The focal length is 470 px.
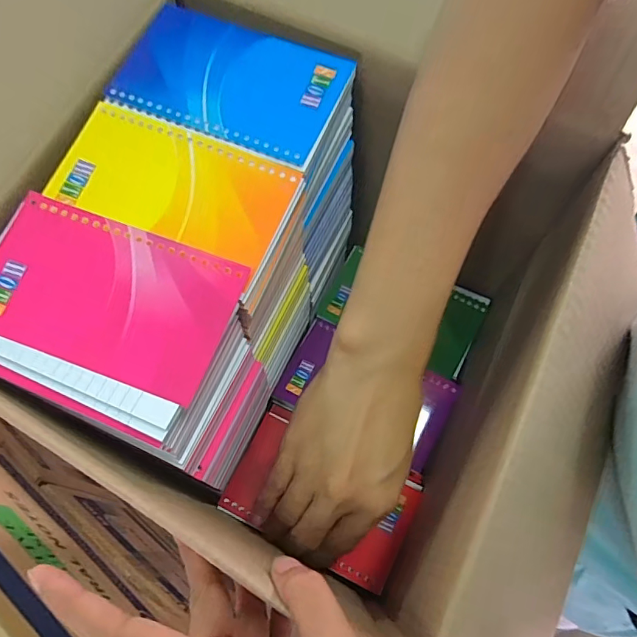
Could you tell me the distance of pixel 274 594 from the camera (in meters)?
0.18

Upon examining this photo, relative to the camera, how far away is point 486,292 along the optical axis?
0.43 metres

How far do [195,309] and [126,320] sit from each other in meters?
0.03

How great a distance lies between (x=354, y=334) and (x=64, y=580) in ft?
0.55

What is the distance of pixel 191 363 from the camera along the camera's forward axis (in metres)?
0.23

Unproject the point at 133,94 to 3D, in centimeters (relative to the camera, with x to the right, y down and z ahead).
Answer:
(-11.1, -12.8, 29.6)

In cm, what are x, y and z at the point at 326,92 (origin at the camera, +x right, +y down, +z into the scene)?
(0.2, -12.6, 29.9)

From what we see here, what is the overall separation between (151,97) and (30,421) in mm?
199

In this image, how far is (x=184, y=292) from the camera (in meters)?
0.24

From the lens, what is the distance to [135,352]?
0.734 feet

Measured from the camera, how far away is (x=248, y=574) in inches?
7.15

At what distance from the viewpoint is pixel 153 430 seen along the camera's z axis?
20.7 centimetres

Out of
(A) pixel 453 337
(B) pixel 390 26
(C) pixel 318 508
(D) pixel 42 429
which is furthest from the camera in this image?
(B) pixel 390 26

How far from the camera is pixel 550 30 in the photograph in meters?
0.23

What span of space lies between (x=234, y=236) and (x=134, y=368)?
3.47 inches

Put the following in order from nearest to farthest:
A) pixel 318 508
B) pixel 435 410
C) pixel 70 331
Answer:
pixel 70 331 → pixel 318 508 → pixel 435 410

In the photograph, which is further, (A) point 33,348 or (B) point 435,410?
(B) point 435,410

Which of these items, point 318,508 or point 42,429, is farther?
point 318,508

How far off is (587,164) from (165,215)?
0.794 feet

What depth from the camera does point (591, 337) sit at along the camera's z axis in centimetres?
26.8

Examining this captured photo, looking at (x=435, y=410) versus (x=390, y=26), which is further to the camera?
(x=390, y=26)

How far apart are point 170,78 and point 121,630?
0.30m

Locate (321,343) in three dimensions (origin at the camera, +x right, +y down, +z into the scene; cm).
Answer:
(0.1, 2.5, 39.8)
